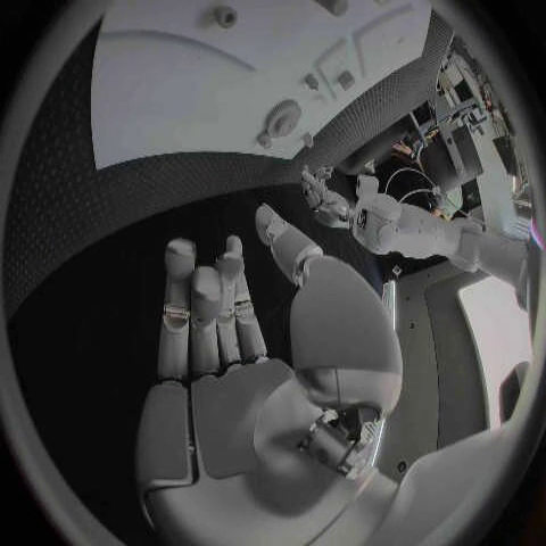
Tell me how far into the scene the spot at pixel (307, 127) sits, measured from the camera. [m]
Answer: Around 0.259m.
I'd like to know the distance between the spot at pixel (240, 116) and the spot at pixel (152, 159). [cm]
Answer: 11.8cm
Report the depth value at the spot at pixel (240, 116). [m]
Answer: Its depth is about 0.158m.
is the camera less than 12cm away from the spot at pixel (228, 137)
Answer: no
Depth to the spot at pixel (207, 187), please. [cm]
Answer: That's 26.5cm.
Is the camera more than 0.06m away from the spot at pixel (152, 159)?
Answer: yes
